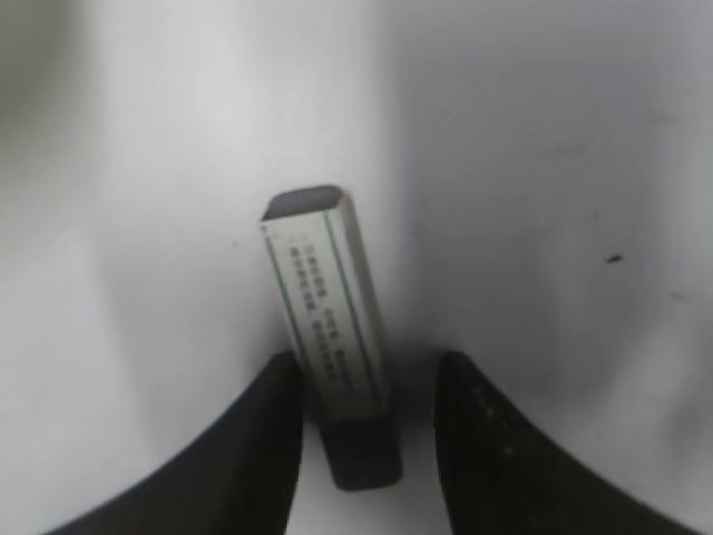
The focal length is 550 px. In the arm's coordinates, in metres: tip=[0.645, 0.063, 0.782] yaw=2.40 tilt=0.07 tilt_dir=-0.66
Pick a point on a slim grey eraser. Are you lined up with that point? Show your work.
Slim grey eraser: at (331, 324)
Where the gripper would land: (367, 391)
Offset right in the picture ≈ -0.007 m
Offset up in the picture ≈ 0.021 m
Picture right, in the arm's axes = (cos(yaw), sin(yaw)) = (cos(2.40), sin(2.40)) = (-0.737, 0.675)
Picture up, in the arm's axes = (-sin(yaw), cos(yaw)) = (-0.675, -0.737)
Move = offset right × picture right + offset up × picture up = -0.007 × (-0.737, 0.675) + 0.021 × (-0.675, -0.737) = (-0.009, -0.020) m
New position = tip + move = (0.645, 0.063) + (-0.009, -0.020) = (0.636, 0.043) m
Length of the move = √((-0.009)² + (-0.020)²) = 0.022 m
Lined up (within 0.02 m)? 0.022 ≥ 0.02, so no
